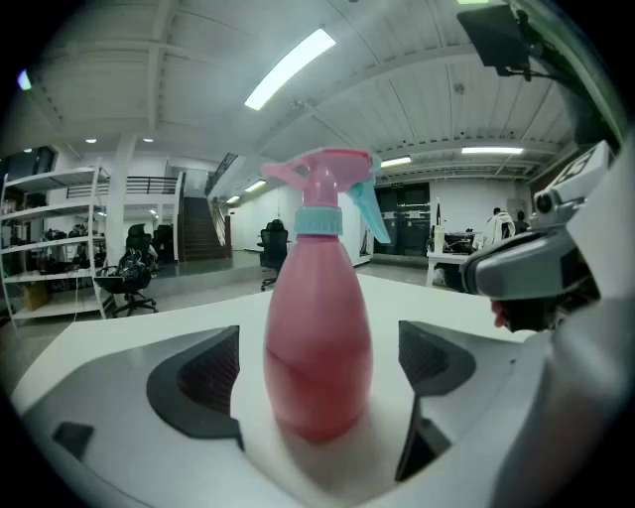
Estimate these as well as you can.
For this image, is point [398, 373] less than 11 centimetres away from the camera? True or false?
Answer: False
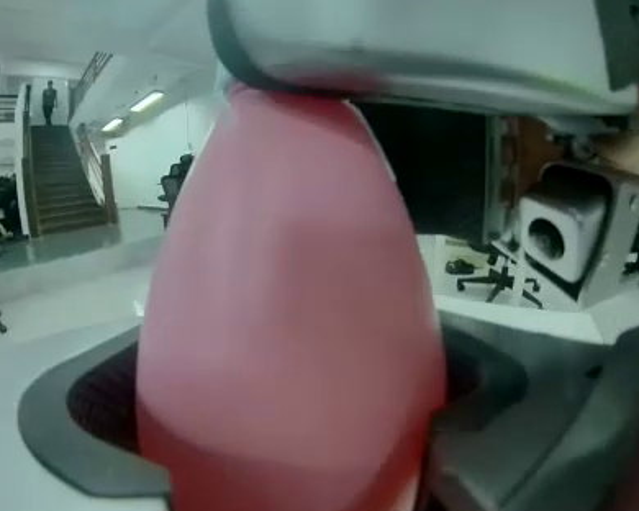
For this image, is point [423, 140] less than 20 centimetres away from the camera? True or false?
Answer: True
